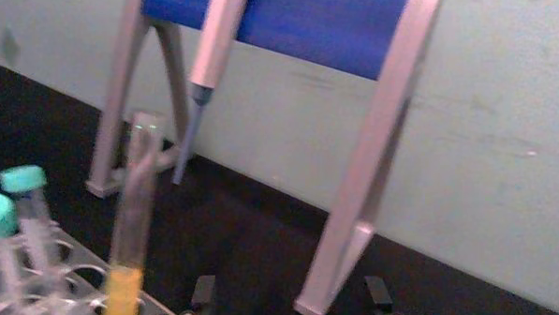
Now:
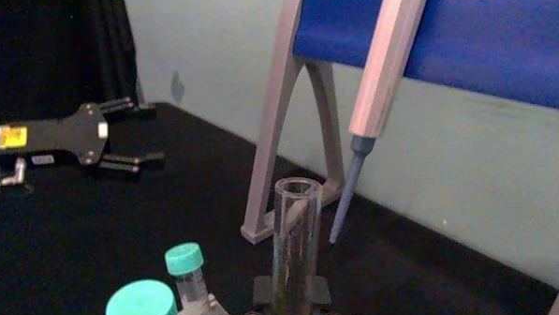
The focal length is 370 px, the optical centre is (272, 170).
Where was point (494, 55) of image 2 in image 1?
[300, 27]
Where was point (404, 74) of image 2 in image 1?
[237, 38]
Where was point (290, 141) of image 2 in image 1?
[141, 108]
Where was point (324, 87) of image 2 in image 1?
[172, 51]
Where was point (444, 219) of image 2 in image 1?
[275, 175]
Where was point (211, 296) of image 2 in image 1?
[54, 222]
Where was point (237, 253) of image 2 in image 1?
[82, 206]
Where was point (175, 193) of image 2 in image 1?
[8, 153]
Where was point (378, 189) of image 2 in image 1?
[222, 152]
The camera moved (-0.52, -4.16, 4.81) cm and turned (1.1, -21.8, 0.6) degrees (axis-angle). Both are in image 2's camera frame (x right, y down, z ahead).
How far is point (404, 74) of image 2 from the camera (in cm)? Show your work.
Match in image 1: (237, 38)
Lens distortion: small
With the camera's turn undone = (237, 38) rotated by (-1.1, 21.8, -0.6) degrees = (379, 41)
Shift in y = 41 - 74 = -33 px
Pixels from centre = 41 - 170 = -129 px
Depth = (focal length · move down - pixels from centre · move ahead) / shift = (370 · (-4.16) - (-129) · 4.81) / (-33) = (-1539.2 - (-620.49)) / (-33) = -918.71 / (-33) = 27.8 cm
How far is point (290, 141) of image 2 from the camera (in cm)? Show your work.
Match in image 1: (141, 108)
Lens distortion: small
With the camera's turn undone = (141, 108) rotated by (-1.1, 21.8, -0.6) degrees = (286, 119)
Shift in y = 119 - 141 = -22 px
Pixels from centre = 119 - 170 = -51 px
Depth = (focal length · move down - pixels from centre · move ahead) / shift = (370 · (-4.16) - (-51) · 4.81) / (-22) = (-1539.2 - (-245.31)) / (-22) = -1293.89 / (-22) = 58.8 cm
